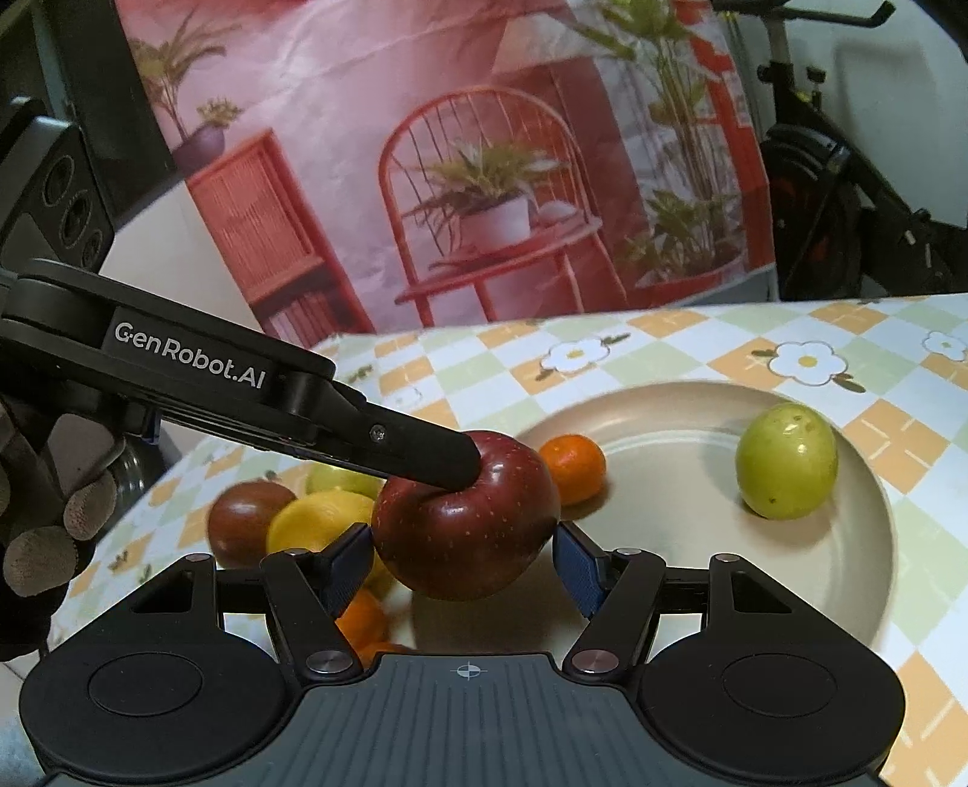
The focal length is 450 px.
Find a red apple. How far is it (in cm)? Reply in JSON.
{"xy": [466, 520], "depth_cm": 12.6}
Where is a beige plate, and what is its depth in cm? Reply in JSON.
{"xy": [665, 424], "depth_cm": 22.4}
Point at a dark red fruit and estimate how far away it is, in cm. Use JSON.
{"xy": [248, 520], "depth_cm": 23.2}
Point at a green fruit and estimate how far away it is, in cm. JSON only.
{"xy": [786, 459], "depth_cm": 13.4}
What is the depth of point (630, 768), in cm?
3.6
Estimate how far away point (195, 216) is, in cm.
96.7
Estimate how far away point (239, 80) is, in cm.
60.1
